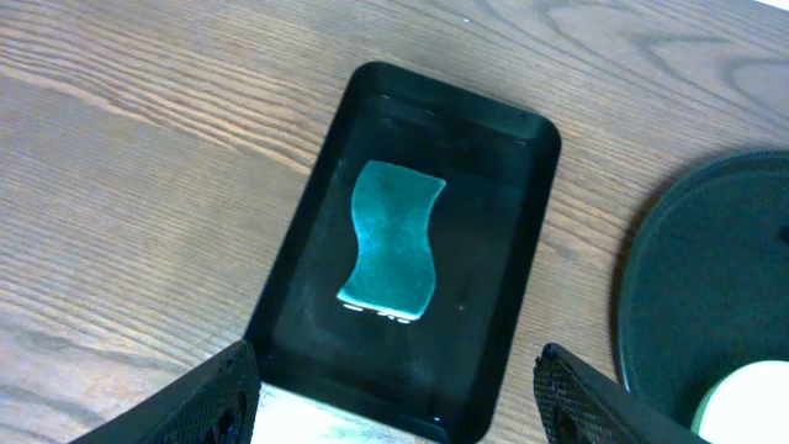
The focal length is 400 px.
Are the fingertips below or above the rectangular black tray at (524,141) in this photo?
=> The fingertips appear below the rectangular black tray at (524,141) in the photo.
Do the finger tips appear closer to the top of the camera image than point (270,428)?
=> Yes.
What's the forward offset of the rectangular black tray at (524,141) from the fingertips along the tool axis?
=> 29.0 centimetres from the fingertips.
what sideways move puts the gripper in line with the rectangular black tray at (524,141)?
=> That's 11.6 centimetres right.
